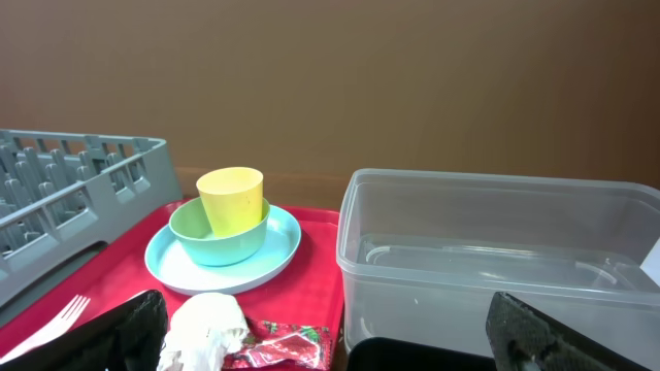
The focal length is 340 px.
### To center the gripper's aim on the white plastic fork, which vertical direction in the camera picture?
down

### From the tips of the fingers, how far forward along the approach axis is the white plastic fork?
0.154 metres

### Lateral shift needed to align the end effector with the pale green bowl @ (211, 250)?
0.126 metres left

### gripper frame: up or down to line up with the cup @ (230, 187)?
down

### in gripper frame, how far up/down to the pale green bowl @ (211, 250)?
0.144 metres down

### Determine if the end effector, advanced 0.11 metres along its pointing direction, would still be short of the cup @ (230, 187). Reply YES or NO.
YES

